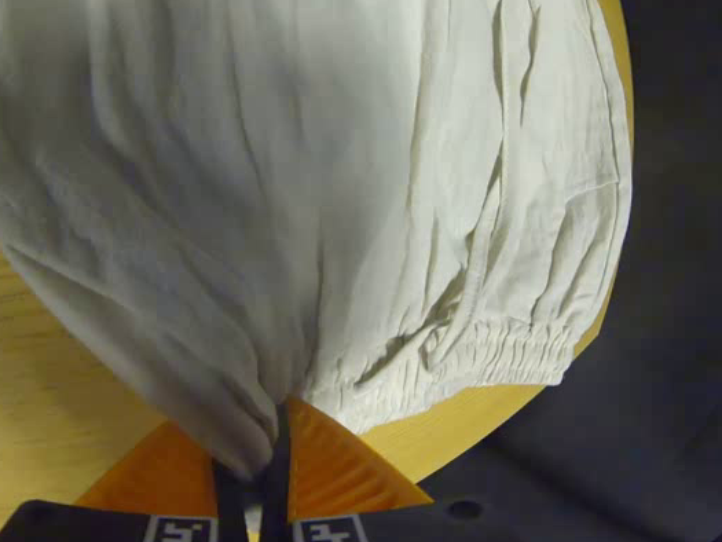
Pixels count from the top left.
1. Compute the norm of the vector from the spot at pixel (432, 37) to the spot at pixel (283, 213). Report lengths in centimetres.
Best guess: 10.8 centimetres.
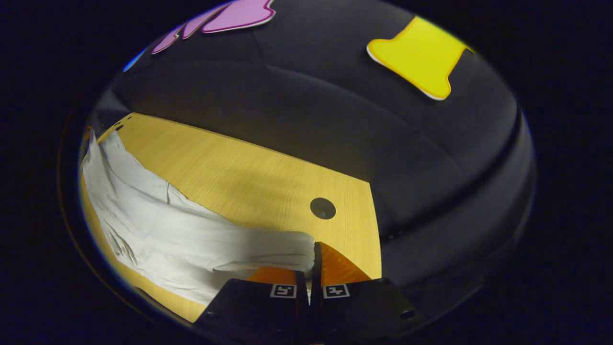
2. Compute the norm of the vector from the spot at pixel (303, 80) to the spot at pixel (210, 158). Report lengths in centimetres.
Best guess: 27.1 centimetres.
